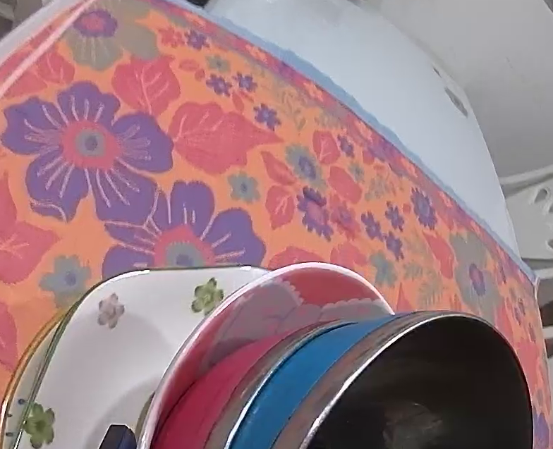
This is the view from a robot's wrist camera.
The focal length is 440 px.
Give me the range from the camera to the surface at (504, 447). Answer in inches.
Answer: 4.8 in
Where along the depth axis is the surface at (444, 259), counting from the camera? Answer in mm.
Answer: 466 mm
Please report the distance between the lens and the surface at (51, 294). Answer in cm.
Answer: 19.2 cm
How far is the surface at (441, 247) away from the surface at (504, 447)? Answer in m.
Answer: 0.372 m
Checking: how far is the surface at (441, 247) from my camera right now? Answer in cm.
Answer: 47.6 cm
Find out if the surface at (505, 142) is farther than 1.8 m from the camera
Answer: No
